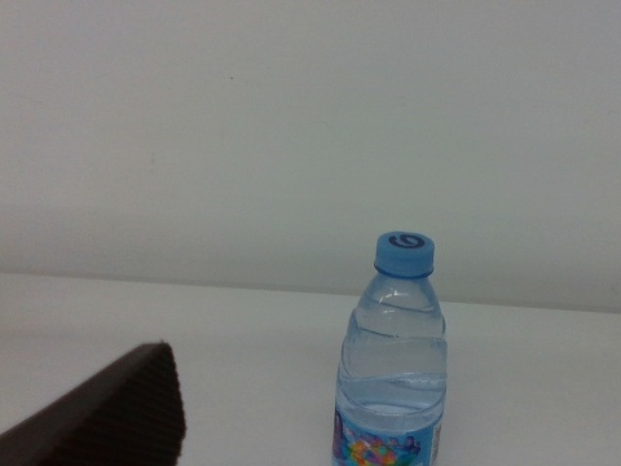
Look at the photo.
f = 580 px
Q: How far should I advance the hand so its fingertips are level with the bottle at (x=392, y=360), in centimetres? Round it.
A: 20cm
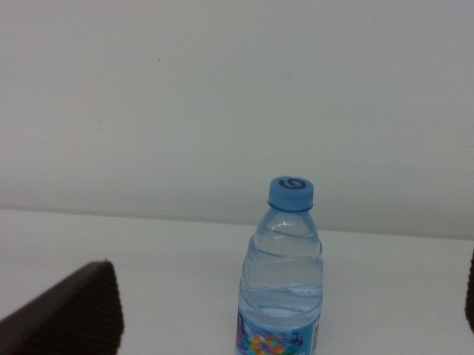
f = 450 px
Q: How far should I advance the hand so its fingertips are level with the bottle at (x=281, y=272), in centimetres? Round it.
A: 20cm
